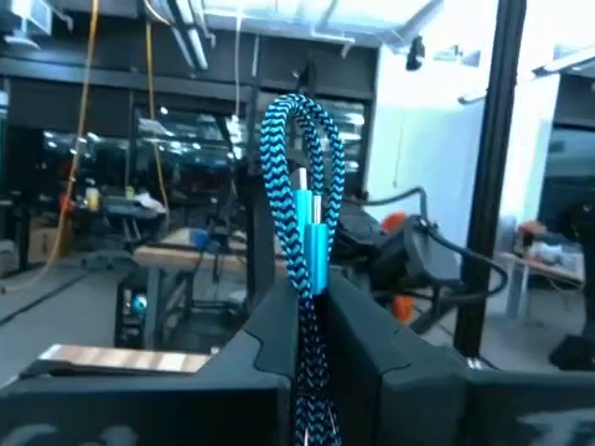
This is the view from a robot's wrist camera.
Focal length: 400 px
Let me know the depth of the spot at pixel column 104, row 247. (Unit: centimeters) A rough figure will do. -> ~436 cm
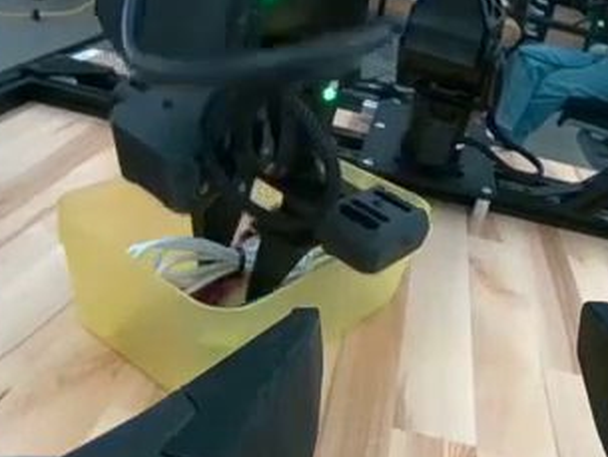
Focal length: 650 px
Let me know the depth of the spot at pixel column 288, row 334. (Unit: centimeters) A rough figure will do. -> ~9 cm
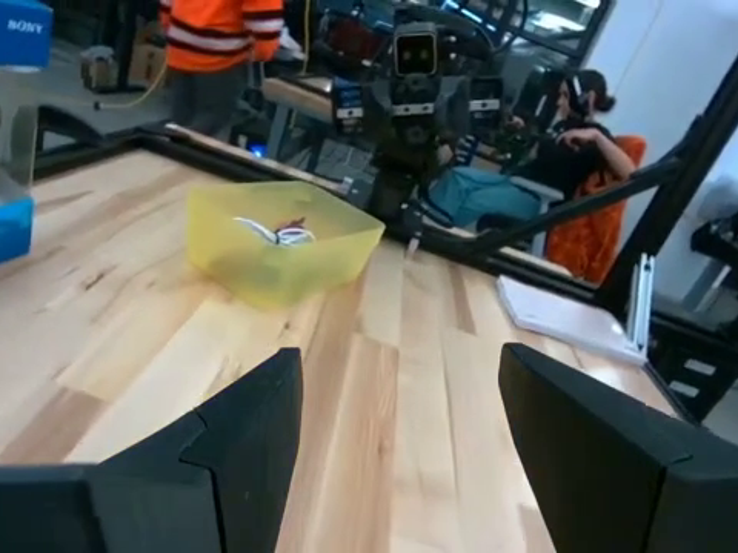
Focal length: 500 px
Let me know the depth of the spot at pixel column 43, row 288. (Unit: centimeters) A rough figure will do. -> ~36 cm
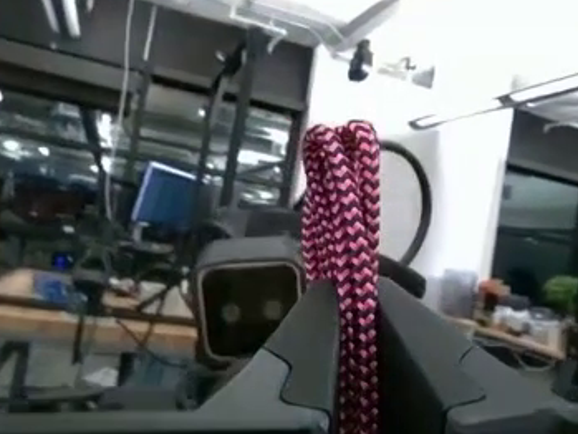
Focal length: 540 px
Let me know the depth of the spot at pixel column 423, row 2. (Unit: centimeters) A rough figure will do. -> ~389 cm
